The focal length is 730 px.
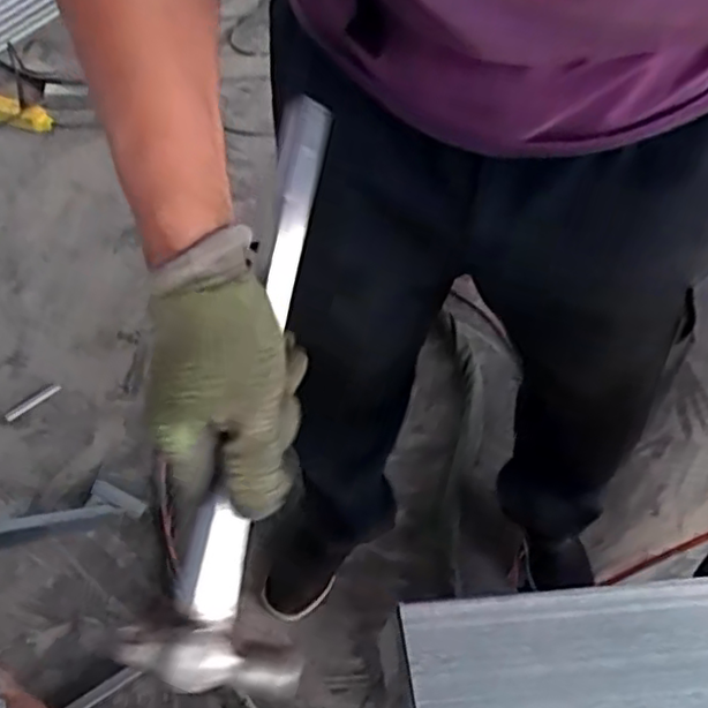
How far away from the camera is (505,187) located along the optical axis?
0.619 metres

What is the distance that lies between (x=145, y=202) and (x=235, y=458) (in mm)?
136

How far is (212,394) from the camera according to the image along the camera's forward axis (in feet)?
1.185

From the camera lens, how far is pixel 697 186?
2.027ft

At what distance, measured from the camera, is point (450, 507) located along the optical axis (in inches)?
52.56

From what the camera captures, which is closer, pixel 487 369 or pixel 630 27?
pixel 630 27

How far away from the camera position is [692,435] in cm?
150.0

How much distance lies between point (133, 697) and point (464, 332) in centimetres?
94.7

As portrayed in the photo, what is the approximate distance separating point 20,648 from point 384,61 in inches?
39.59

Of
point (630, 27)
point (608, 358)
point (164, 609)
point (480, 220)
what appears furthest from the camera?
point (164, 609)

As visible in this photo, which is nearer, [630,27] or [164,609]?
[630,27]

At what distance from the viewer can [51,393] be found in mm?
1389

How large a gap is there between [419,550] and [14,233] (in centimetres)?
109.6

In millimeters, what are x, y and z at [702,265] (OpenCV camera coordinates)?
(303, -70, 704)

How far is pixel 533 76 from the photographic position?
19.70 inches

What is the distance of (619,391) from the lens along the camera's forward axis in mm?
816

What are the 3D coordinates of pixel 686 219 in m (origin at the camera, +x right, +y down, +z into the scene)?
(0.262, -0.100, 0.645)

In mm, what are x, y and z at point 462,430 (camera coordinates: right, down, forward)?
(206, 155, 1433)

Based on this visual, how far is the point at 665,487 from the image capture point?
1.410 metres

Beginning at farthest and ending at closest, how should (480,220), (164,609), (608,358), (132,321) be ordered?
1. (132,321)
2. (164,609)
3. (608,358)
4. (480,220)

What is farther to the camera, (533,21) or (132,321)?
(132,321)

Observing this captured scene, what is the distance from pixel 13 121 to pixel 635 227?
1.571 m

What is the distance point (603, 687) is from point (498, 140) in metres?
0.370
